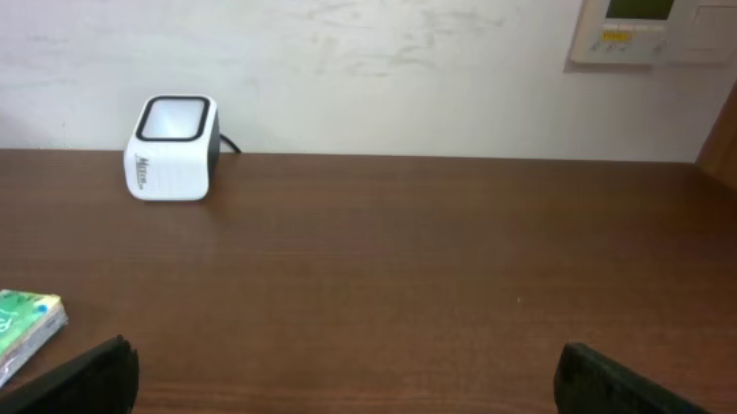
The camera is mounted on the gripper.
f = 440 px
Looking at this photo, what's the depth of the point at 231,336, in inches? 12.4
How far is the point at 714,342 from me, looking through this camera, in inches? 13.8
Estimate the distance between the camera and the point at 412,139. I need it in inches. 24.7
